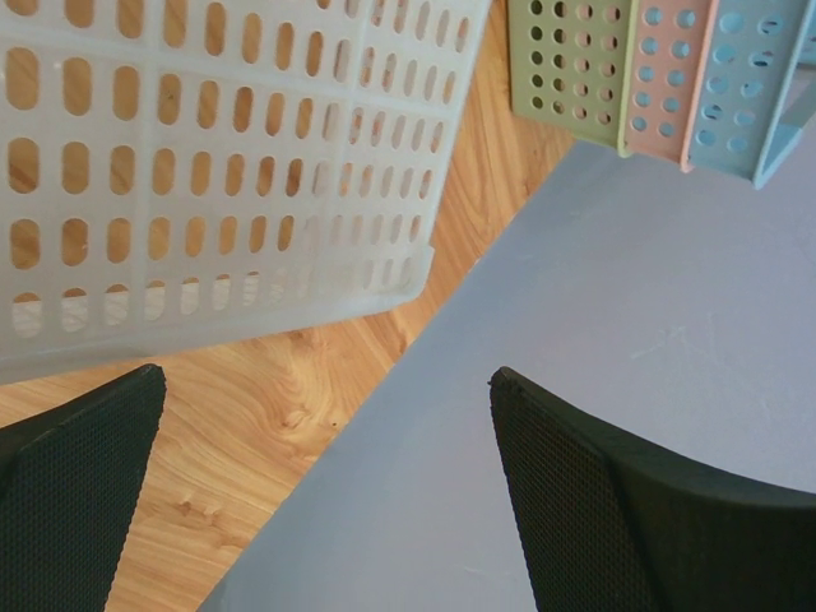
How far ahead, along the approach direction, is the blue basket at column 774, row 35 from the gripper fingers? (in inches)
6.5
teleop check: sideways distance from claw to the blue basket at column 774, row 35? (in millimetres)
194 to the right
